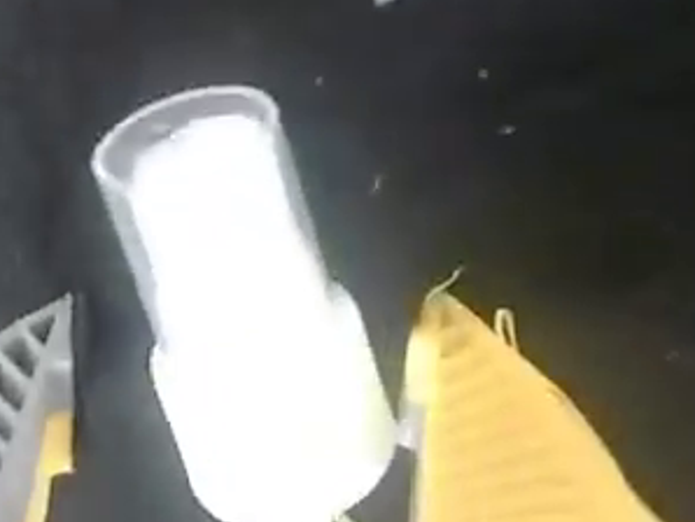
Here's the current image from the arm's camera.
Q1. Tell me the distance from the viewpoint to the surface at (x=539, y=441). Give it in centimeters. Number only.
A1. 10.8

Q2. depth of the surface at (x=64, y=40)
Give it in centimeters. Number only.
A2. 9.5

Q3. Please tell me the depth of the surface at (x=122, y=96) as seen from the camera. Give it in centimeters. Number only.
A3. 10.1

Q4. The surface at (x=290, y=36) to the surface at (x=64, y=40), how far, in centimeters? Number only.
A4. 2.1

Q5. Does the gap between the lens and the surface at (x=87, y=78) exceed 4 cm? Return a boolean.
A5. True

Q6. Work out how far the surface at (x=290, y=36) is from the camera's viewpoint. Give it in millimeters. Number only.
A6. 99

